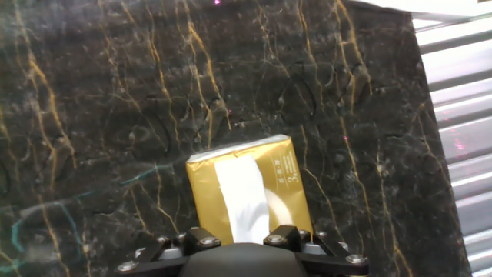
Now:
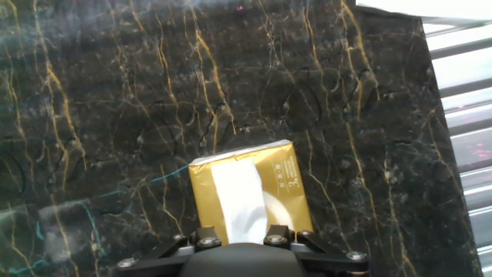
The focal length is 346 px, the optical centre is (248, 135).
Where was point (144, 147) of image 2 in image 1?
[136, 143]
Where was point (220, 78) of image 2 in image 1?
[214, 72]
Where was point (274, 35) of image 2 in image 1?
[269, 29]
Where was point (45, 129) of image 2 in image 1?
[30, 126]
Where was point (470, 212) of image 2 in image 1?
[456, 203]
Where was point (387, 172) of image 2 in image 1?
[379, 166]
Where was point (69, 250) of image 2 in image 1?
[59, 252]
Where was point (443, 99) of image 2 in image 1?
[432, 93]
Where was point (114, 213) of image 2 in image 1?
[106, 213]
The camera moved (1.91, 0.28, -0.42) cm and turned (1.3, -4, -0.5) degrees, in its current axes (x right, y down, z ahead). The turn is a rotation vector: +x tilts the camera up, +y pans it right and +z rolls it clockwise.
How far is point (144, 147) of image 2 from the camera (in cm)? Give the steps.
Same point in image 1: (136, 143)
Lens distortion: small
Without the rotation = (136, 143) rotated by (-1.3, 4, 0.5) degrees = (162, 150)
Parallax in x = 162 - 144 = 18 px
Pixels from centre = 162 - 248 = -86 px
Depth = (focal length × move right - pixels from centre × move ahead) / parallax = (346 × 1.91 - (-86) × (-0.42)) / 18 = (660.86 - 36.12) / 18 = 624.74 / 18 = 34.7 cm
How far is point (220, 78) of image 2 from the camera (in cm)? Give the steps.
Same point in image 1: (214, 72)
Lens distortion: small
Without the rotation = (214, 72) rotated by (-1.3, 4, 0.5) degrees = (239, 80)
Parallax in x = 239 - 220 = 19 px
Pixels from centre = 239 - 248 = -9 px
Depth = (focal length × move right - pixels from centre × move ahead) / parallax = (346 × 1.91 - (-9) × (-0.42)) / 19 = (660.86 - 3.78) / 19 = 657.08 / 19 = 34.6 cm
